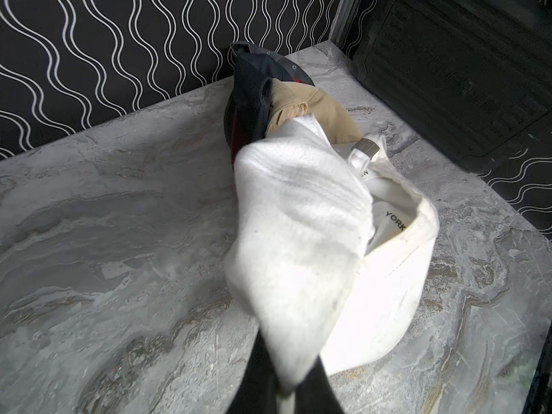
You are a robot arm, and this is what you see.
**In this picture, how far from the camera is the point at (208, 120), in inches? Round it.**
The camera is 17 inches from the point at (208, 120).

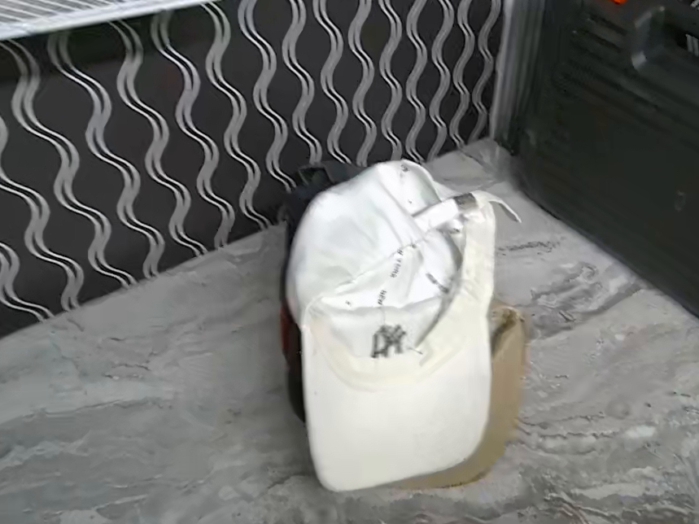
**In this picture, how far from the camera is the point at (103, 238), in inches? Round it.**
The camera is 25 inches from the point at (103, 238).

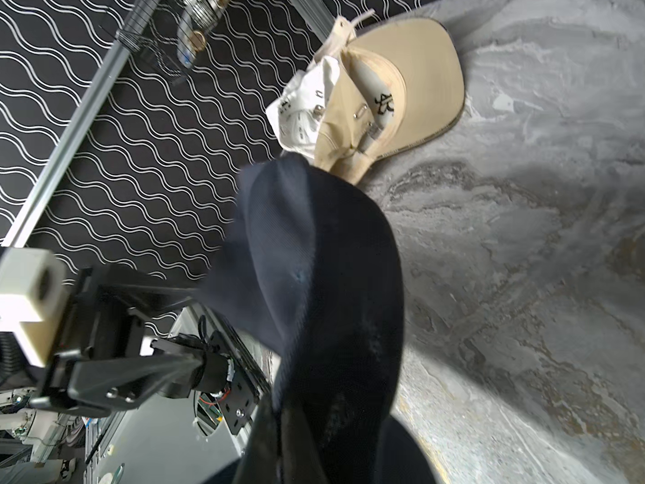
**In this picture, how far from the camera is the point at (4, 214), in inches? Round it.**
The camera is 20 inches from the point at (4, 214).

